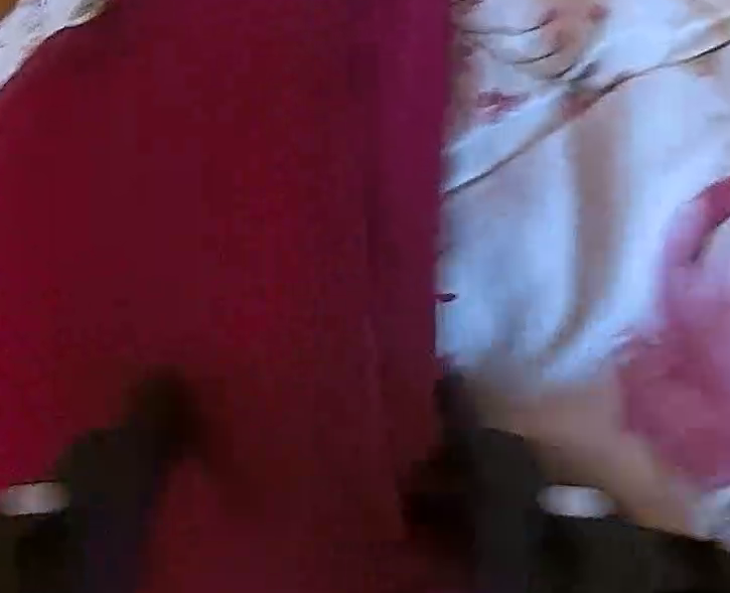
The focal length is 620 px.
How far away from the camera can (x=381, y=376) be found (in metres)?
0.11

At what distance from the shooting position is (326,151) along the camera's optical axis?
131mm

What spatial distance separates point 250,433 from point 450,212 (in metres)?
0.06

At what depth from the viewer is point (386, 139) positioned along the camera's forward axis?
13.3 cm

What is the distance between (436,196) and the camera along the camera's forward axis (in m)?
0.13

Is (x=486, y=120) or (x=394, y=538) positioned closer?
(x=394, y=538)

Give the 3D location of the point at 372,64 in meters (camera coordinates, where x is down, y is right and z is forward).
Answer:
(-0.055, 0.002, 0.140)

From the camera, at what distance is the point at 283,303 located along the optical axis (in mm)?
123

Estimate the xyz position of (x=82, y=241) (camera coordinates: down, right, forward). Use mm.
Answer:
(-15, -79, 161)

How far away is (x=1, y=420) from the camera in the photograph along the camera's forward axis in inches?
6.25

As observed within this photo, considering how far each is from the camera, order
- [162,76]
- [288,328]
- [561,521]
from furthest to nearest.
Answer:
[162,76] > [288,328] > [561,521]

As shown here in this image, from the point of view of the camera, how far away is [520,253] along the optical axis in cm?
12.5

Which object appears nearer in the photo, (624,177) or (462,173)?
(624,177)

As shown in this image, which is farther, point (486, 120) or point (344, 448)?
point (486, 120)

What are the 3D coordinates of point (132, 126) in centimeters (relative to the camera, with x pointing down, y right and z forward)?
(-4.8, -6.6, 16.5)

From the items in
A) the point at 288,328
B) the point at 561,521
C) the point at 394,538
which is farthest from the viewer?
the point at 288,328

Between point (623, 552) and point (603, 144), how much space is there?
3.33 inches

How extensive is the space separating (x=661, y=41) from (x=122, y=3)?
176 mm

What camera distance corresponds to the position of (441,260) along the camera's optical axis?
133 millimetres

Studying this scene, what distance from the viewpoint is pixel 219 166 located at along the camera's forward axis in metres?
0.14

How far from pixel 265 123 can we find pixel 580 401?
92mm

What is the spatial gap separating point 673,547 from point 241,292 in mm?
96

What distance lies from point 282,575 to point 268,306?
0.05m
